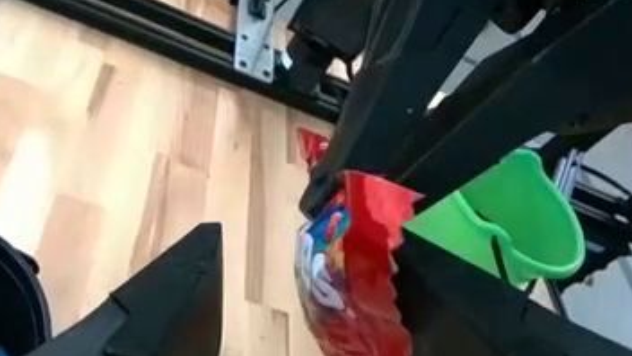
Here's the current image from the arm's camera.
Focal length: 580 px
Which is at less depth: the spot at (395,218) or the spot at (212,155)? The spot at (395,218)
Which is at less depth: the spot at (354,220) or the spot at (430,284)? The spot at (430,284)
Find the depth of the spot at (395,146). (Unit: millimeters) ~119 millimeters
Guess how far the spot at (575,101) is from the lens. (Unit: millimeters) ~122 millimeters
In this picture, how far from the camera is the spot at (401,189), in millimeters? ~108 millimeters
Distance between the spot at (430,284) and the spot at (212,155) please
(Unit: millimeters) ~522 millimeters
